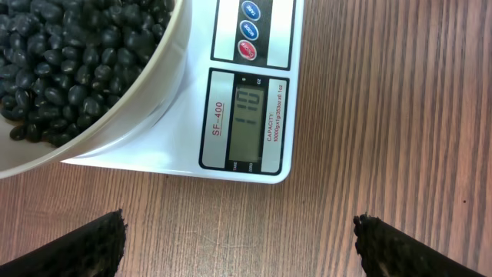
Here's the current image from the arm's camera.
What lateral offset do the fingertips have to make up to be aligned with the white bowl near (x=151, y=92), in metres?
0.04 to the left
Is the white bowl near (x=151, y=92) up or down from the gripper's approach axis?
up
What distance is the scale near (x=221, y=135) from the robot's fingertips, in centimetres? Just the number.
8
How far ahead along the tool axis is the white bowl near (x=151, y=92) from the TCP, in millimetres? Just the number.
28
